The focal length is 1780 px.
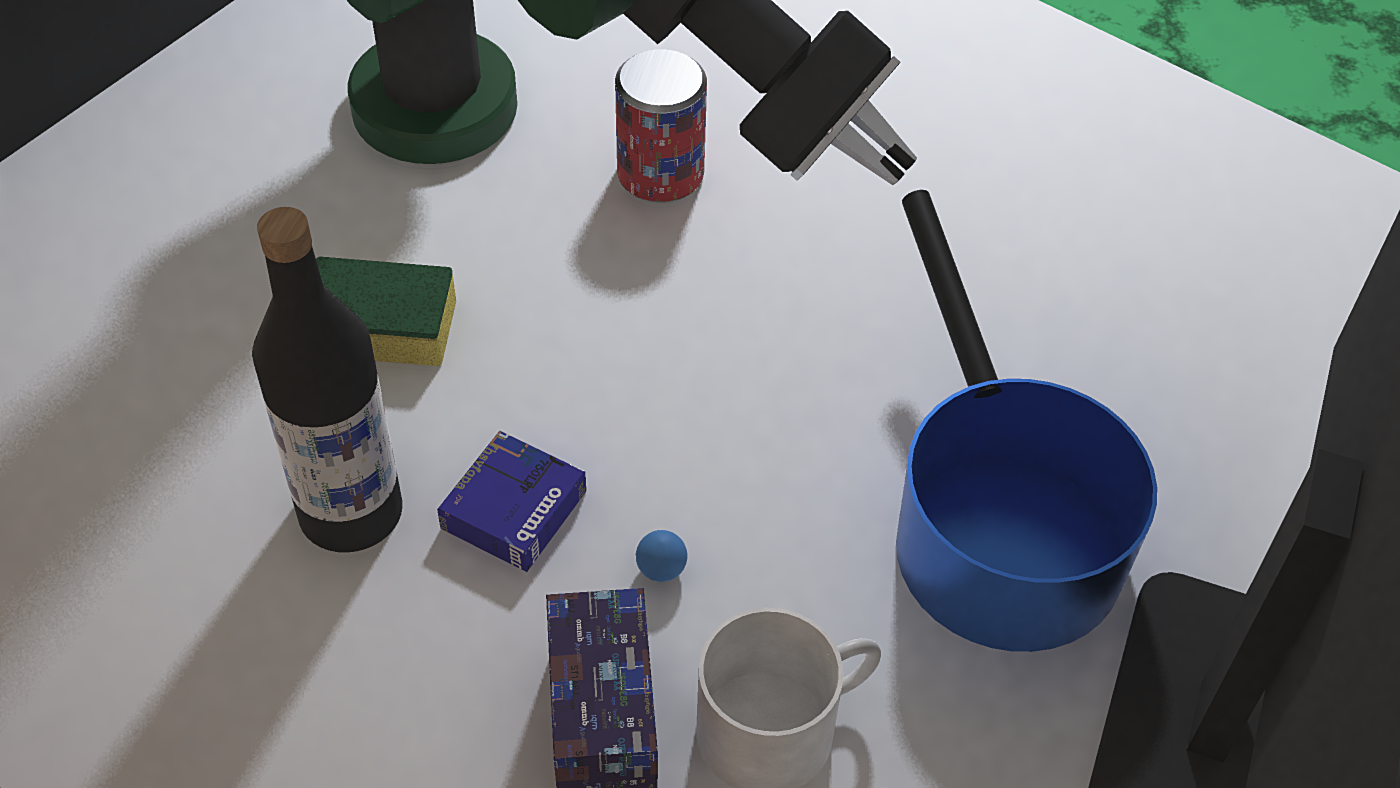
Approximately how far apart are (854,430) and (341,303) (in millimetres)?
417

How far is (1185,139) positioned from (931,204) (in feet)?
1.130

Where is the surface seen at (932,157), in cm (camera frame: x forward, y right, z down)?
(153.4, 20.0, -20.4)

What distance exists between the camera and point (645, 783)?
3.718ft

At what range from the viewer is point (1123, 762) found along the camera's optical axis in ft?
3.860

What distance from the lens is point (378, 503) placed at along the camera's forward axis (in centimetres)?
124.9

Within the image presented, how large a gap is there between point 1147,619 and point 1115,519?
0.082 meters

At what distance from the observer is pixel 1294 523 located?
3.302 feet

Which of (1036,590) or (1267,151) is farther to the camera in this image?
(1267,151)

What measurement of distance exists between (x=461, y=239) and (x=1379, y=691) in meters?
0.880

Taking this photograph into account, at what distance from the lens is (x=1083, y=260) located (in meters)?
1.464

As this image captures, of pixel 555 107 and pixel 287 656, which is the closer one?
pixel 287 656

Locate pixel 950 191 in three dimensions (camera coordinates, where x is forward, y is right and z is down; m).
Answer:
(1.509, 0.212, -0.172)

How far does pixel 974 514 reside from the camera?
4.273ft

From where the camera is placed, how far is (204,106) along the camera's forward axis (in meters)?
1.554

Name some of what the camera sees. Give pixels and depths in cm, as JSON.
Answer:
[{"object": "pot", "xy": [1015, 491], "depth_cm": 131.6}, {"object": "box", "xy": [601, 690], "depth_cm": 112.5}]

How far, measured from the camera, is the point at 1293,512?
3.360ft

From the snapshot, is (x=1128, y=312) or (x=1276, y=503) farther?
(x=1128, y=312)
